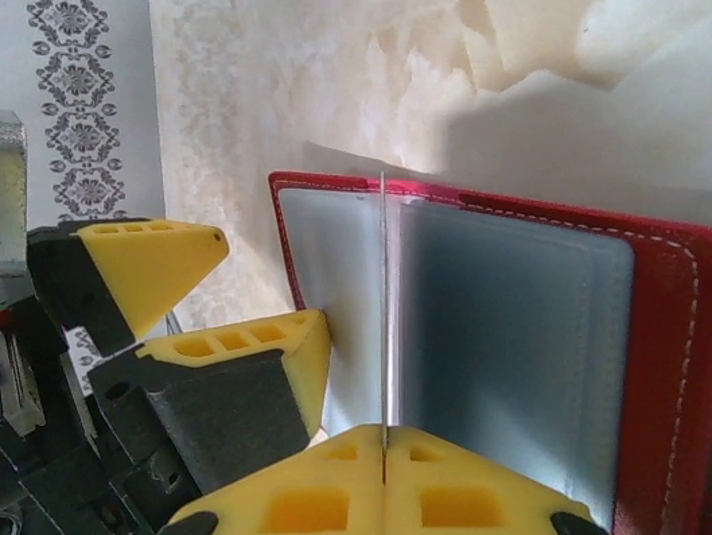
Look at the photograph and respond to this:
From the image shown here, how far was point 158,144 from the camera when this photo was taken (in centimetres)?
60.9

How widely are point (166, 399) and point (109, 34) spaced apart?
542 millimetres

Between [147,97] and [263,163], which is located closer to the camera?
[263,163]

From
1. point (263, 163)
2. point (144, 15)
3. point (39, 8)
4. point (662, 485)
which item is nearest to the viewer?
point (662, 485)

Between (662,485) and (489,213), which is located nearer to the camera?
(662,485)

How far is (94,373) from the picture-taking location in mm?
145

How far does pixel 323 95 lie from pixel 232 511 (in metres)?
0.148

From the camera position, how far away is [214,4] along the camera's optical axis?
11.71 inches

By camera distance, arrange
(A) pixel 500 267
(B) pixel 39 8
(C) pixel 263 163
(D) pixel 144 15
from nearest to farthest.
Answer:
(A) pixel 500 267 → (C) pixel 263 163 → (B) pixel 39 8 → (D) pixel 144 15

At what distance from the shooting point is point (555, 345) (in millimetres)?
91

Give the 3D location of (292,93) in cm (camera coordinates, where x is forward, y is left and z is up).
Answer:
(20.9, 2.5, 6.9)

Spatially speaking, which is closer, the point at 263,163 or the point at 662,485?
the point at 662,485

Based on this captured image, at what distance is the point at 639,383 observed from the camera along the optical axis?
0.078 metres

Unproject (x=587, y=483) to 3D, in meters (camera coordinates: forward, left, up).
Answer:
(0.091, -0.041, -0.038)

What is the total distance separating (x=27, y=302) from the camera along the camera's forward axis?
7.06 inches

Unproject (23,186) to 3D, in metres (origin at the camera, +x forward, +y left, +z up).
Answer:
(0.146, 0.090, 0.022)

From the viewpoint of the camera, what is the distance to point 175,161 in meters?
0.481

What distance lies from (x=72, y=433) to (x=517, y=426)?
0.423ft

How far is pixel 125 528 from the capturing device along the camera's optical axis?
0.168 metres

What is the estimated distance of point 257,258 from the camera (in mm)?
282

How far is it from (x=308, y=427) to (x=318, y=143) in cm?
9.9

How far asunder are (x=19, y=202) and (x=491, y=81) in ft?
0.418

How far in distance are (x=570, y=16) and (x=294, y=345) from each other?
0.370 feet
